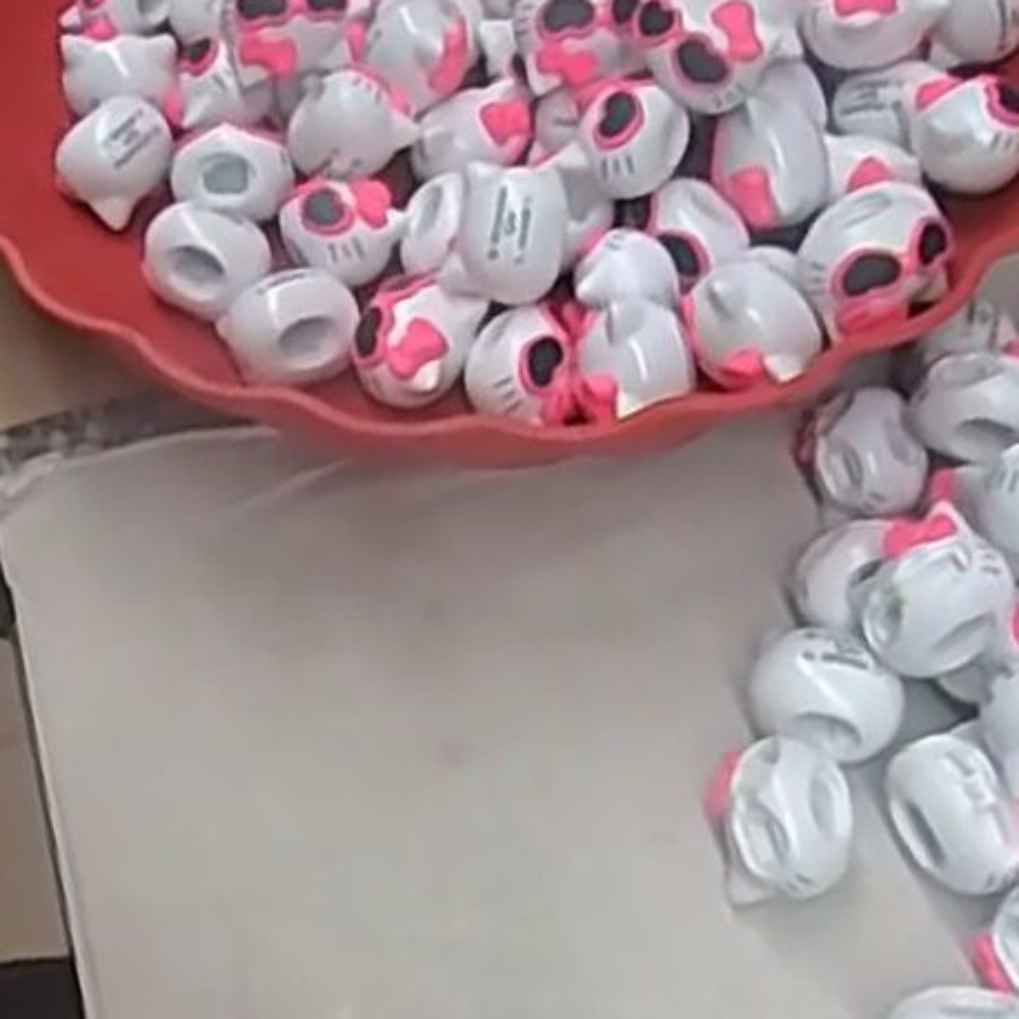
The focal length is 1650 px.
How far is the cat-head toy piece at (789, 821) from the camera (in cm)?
27.4
